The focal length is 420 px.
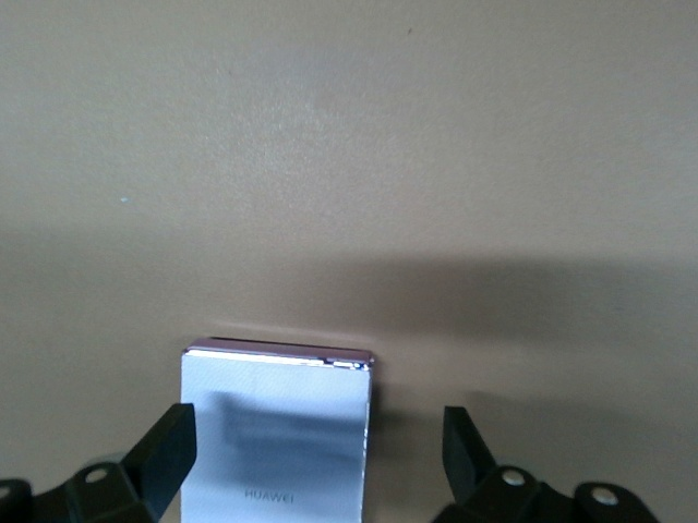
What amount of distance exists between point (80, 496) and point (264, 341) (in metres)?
0.09

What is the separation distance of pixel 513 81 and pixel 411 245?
0.231ft

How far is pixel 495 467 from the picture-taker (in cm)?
10.9

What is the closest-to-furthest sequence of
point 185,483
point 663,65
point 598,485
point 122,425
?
point 598,485 → point 663,65 → point 185,483 → point 122,425

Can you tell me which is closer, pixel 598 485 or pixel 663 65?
pixel 598 485

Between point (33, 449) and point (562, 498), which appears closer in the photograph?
point (562, 498)

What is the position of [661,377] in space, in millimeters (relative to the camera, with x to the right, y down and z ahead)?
(117, 43, 158)

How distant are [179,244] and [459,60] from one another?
0.432 feet

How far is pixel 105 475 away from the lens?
10.6 cm

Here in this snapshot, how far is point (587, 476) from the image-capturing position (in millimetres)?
166

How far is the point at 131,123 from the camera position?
171mm

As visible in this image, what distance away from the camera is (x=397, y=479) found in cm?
17.7

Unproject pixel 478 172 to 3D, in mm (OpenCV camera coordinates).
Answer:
(47, -34, 158)

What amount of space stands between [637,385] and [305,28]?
186 mm

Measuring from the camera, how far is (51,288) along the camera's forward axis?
0.18m

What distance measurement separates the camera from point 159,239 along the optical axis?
6.91 inches

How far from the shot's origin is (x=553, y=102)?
5.99 inches
